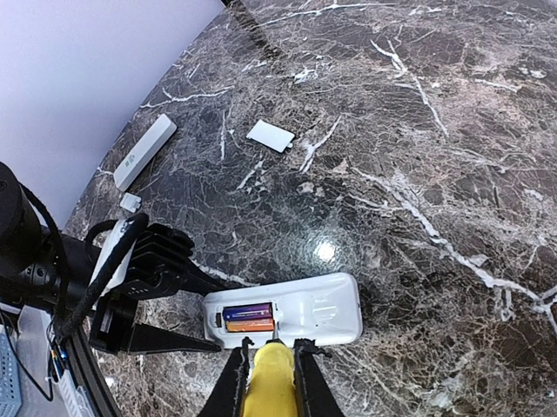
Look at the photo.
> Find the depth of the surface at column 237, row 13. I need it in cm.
About 54 cm
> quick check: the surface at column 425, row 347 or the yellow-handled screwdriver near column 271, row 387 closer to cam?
The yellow-handled screwdriver near column 271, row 387
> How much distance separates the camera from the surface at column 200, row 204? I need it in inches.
About 13 in
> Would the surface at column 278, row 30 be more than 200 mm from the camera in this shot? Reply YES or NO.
YES
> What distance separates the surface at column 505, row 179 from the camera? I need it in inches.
About 7 in
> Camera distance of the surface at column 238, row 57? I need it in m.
About 0.44 m
